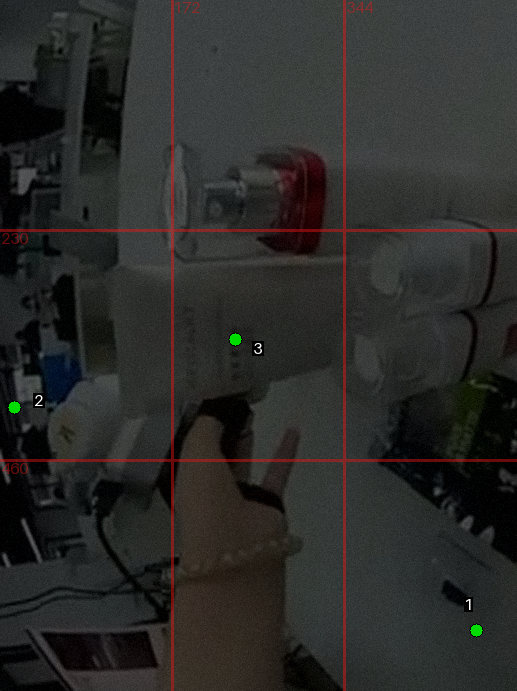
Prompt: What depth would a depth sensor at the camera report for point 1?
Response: 276 mm

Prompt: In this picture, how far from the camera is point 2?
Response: 5569 mm

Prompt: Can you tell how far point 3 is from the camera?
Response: 178 mm

